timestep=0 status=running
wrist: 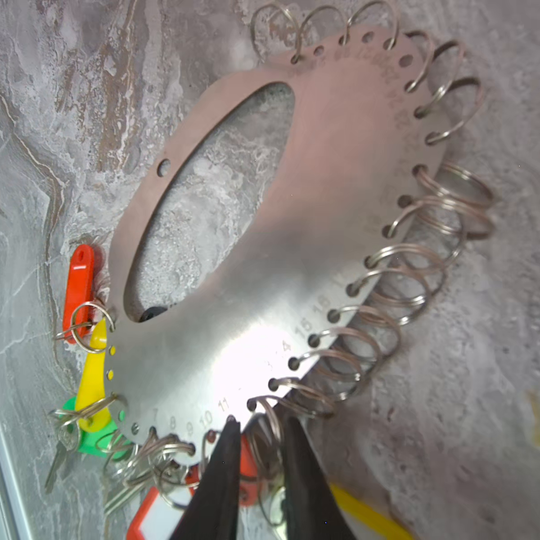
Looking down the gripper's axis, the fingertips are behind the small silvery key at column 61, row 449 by 3.7 cm.
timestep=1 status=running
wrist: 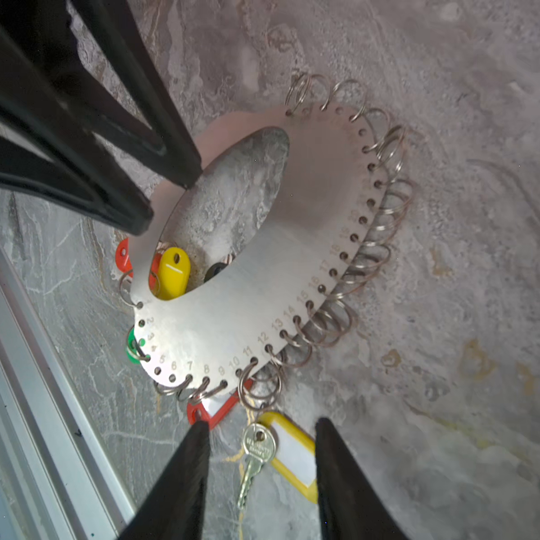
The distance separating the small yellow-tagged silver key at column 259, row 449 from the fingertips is 7.8 cm.
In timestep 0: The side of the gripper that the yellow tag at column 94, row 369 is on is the left.
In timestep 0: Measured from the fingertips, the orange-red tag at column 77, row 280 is 12.1 cm away.
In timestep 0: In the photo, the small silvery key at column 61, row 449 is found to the left of the gripper.
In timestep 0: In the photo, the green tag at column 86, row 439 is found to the left of the gripper.
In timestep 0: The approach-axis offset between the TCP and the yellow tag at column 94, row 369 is 4.5 cm.
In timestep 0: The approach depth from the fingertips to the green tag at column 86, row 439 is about 2.9 cm.
